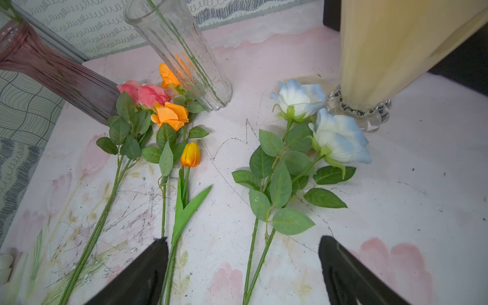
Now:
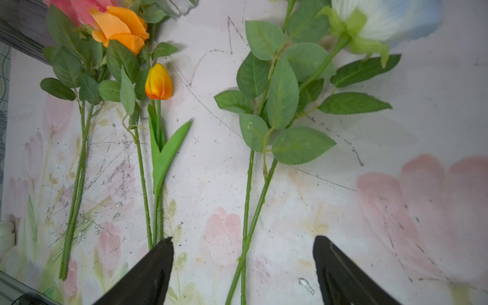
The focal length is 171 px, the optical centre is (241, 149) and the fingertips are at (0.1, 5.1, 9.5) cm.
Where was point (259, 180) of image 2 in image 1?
[260, 242]
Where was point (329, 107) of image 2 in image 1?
[311, 198]
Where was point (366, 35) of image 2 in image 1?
[332, 157]
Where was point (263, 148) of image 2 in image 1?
[266, 218]
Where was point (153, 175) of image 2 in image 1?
[173, 227]
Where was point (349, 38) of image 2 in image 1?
[323, 156]
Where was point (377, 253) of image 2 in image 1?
out of view
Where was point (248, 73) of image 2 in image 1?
[258, 160]
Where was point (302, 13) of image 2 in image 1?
[295, 131]
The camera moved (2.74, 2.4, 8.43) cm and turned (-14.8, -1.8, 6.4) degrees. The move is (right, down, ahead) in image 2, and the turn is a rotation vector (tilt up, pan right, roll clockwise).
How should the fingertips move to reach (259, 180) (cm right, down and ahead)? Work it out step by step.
Same point in image 1: (260, 242)
Lens distortion: small
Without the rotation = (260, 242) rotated by (14.8, 1.8, -6.4) degrees = (270, 189)
Disparity in x = 270 - 259 = 11 px
Pixels from centre = 270 - 241 = 29 px
Depth = (focal length * move right - pixels from centre * move ahead) / disparity = (171 * 2.74 - 29 * 8.43) / 11 = (468.54 - 244.47) / 11 = 224.07 / 11 = 20.4 cm
Right of the camera: about 2.1 cm
Down from the camera: about 3.5 cm
Offset = (right, down, depth) - fingertips = (2.1, 3.5, 20.4) - (0.1, 5.1, 9.5) = (2.0, -1.6, 10.9) cm
Would the fingertips close on that exact spot? no
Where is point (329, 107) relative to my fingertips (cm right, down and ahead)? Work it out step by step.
Same point in image 1: (311, 198)
Lens distortion: small, but non-square pixels can throw off triangulation
Estimated depth: about 14.6 cm
Right of the camera: about 7.5 cm
Down from the camera: about -3.3 cm
Offset = (right, down, depth) - fingertips = (7.5, -3.3, 14.6) - (0.1, 5.1, 9.5) = (7.4, -8.4, 5.1) cm
Would the fingertips close on that exact spot? no
